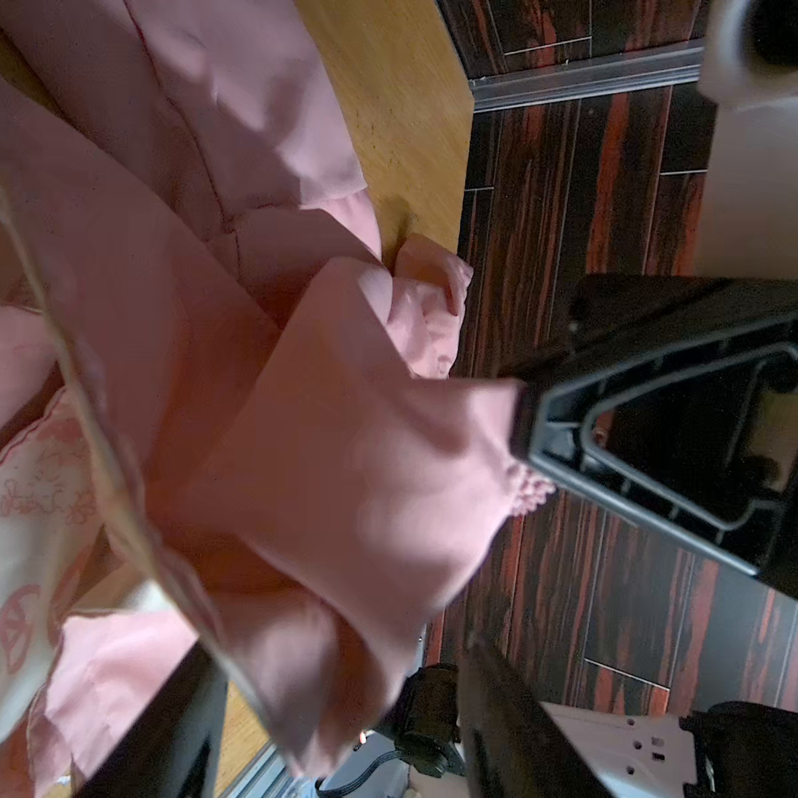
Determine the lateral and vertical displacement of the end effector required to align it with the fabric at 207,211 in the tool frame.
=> 6.1 centimeters to the left, 7.0 centimeters up
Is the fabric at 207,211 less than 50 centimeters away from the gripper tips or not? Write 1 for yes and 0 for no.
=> 1
